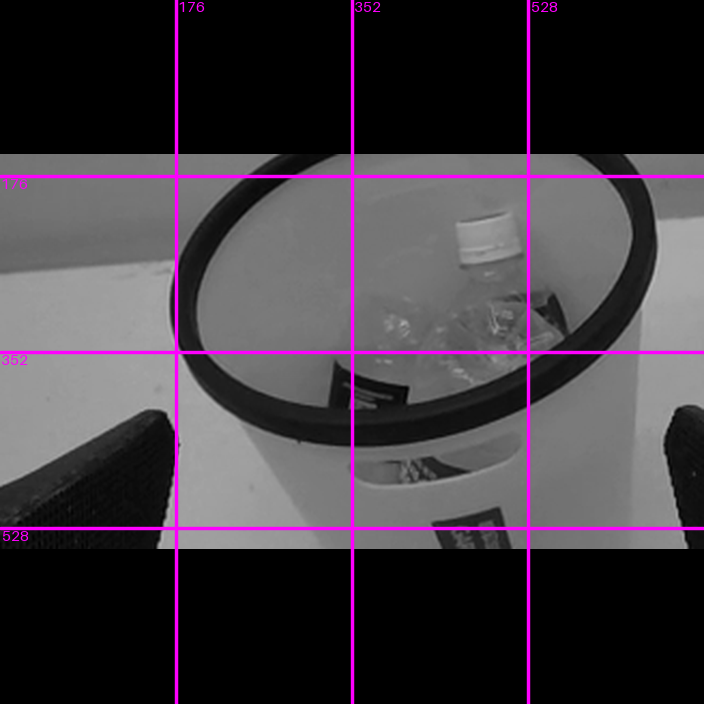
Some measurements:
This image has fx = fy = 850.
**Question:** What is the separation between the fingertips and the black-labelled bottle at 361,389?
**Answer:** 27.7 centimetres

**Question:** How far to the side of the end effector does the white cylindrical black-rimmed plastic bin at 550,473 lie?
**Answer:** right: 4.7 centimetres

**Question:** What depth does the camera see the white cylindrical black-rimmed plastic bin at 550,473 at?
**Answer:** 31.5 centimetres

